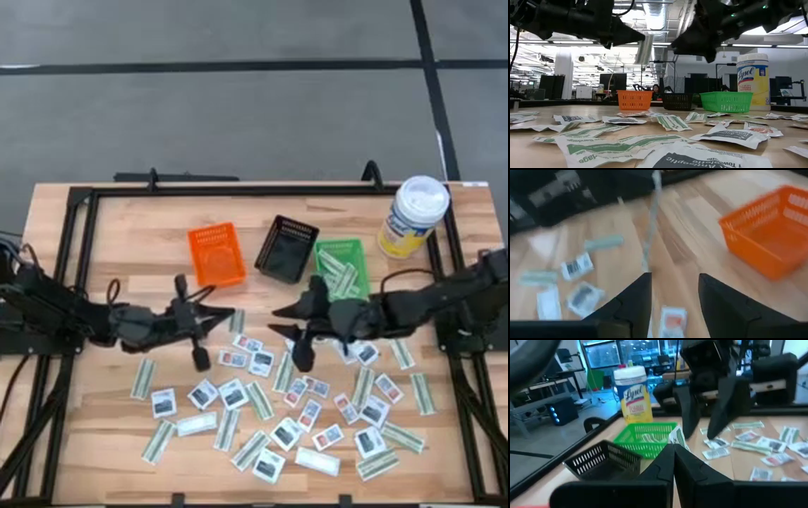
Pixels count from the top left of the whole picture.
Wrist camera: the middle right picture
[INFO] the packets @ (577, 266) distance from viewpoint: 36.9cm
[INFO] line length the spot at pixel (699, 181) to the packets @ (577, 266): 38.2cm
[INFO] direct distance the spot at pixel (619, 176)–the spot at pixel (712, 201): 33.7cm
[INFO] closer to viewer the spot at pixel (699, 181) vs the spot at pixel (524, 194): The spot at pixel (524, 194)
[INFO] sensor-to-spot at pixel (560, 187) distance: 17.7cm
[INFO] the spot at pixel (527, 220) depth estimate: 52.1cm
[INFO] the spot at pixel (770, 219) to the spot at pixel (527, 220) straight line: 58.6cm
